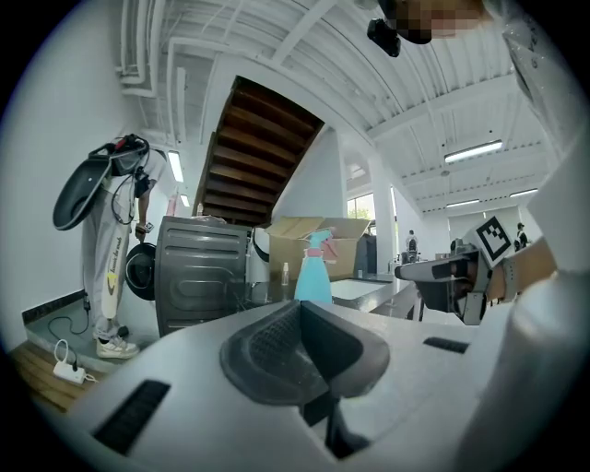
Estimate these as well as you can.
Less than 4.6 ft from the camera: is that where the spot at (340, 288) is?
yes
I want to know how far the spot at (204, 117) is from the camera. Give it in feet.
Somewhere near 4.1 ft.
So how far away from us is the spot at (270, 257) in this picture? Give it in feet.
It's roughly 3.8 ft from the lens.
Which one is more distant from the lens: the spot at (332, 200) or the spot at (382, 215)?
the spot at (382, 215)
Need the closer of the spot at (188, 297) and the spot at (270, 208) to the camera.
The spot at (188, 297) is nearer.
